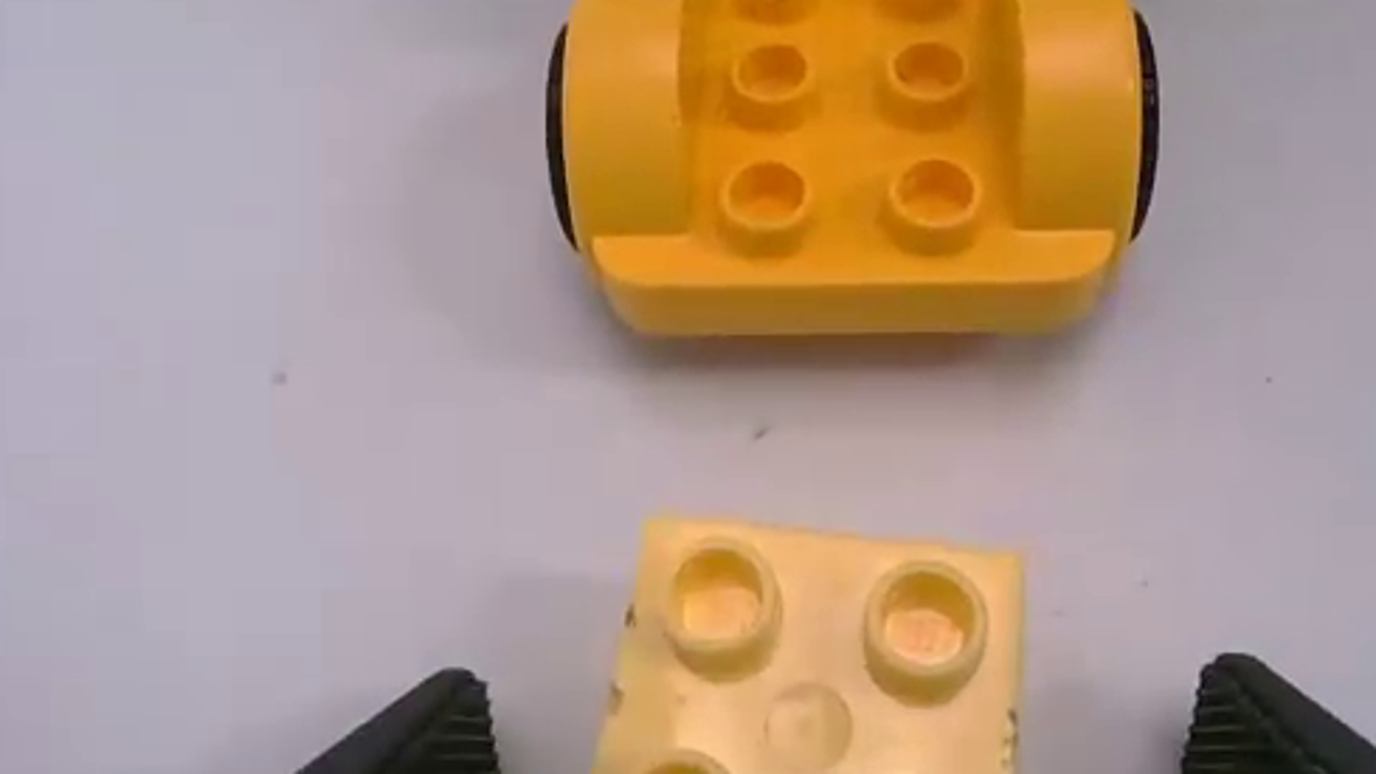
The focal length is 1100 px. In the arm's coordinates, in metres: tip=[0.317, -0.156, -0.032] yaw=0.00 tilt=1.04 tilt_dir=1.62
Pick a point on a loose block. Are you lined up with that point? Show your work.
Loose block: pixel (811, 724)
Where the gripper would land if lowered vertically: (845, 727)
Gap right in the picture ≈ -0.001 m
Gap up in the picture ≈ -0.003 m
Picture right, in the arm's axes = (cos(yaw), sin(yaw)) = (cos(0.00), sin(0.00)) = (1.000, 0.000)
Picture up, in the arm's axes = (-sin(yaw), cos(yaw)) = (0.000, 1.000)
Move = gap right × picture right + gap up × picture up = -0.001 × (1.000, 0.000) + (-0.003) × (0.000, 1.000) = (-0.001, -0.003) m
New position = tip + move = (0.317, -0.156) + (-0.001, -0.003) = (0.316, -0.159) m
Length of the move = √((-0.001)² + (-0.003)²) = 0.003 m
Lined up (within 0.02 m)? 0.003 < 0.02, so yes
